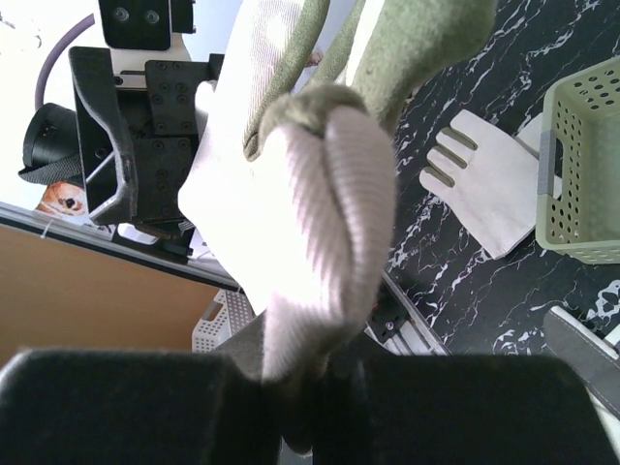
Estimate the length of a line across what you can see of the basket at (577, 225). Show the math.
Actual size: about 20.9 cm
Edge pixels: (577, 73), (577, 259)
Apparent size = 259 - 73 = 186 px
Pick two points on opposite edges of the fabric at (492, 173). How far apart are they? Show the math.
Actual size: about 12.8 cm
Edge pixels: (454, 212), (520, 146)
Apparent size = sqrt((520 - 454)^2 + (212 - 146)^2) = 93 px
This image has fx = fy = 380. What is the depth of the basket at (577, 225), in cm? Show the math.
Depth = focal length * actual size / apparent size = 380 * 20.9 / 186 = 42.7 cm
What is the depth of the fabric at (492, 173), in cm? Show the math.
Depth = focal length * actual size / apparent size = 380 * 12.8 / 93 = 52.3 cm
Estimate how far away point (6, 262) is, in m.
0.801
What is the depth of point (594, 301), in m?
0.406
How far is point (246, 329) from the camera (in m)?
0.092
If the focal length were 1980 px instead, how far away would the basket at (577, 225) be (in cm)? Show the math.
Depth = focal length * actual size / apparent size = 1980 * 20.9 / 186 = 222.5 cm
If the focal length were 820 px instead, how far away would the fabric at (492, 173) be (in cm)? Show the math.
Depth = focal length * actual size / apparent size = 820 * 12.8 / 93 = 112.9 cm
